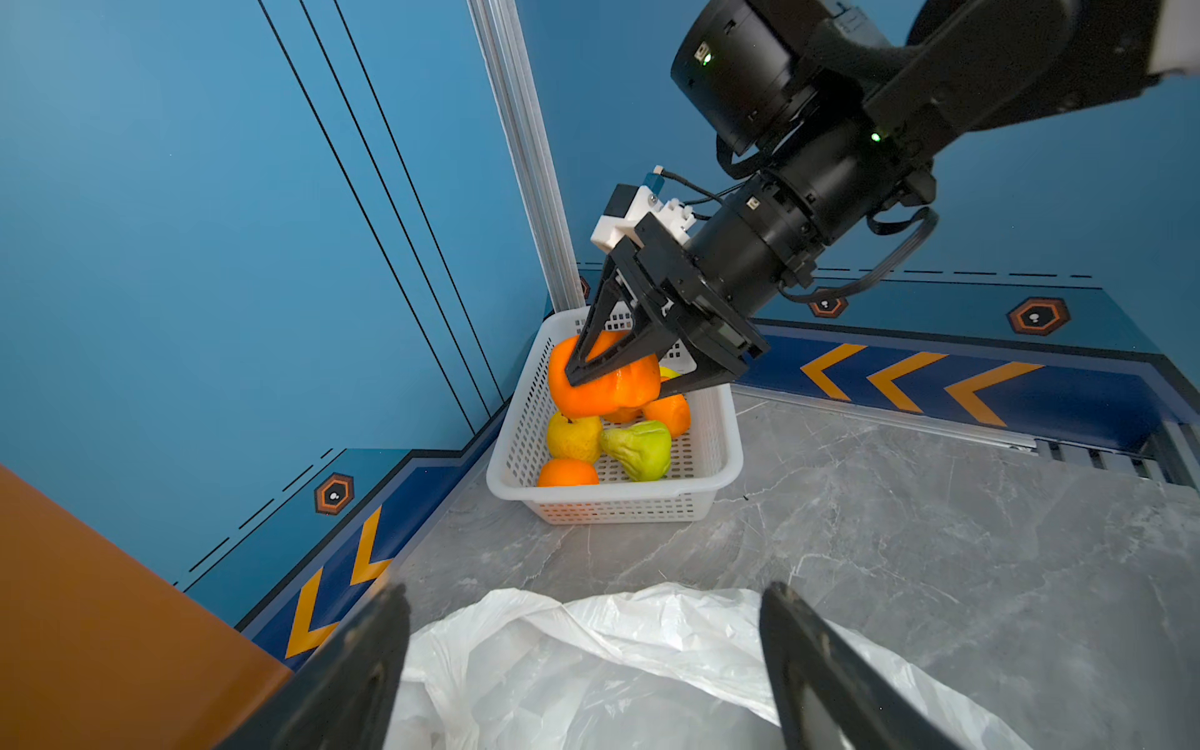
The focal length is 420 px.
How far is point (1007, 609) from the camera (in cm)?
34.9
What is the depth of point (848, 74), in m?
0.181
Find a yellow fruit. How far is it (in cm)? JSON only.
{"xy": [572, 435], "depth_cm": 51.8}
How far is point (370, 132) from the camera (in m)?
0.459
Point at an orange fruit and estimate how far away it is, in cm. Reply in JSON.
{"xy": [569, 472], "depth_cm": 46.6}
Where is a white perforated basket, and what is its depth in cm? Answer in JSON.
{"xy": [681, 495], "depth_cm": 41.3}
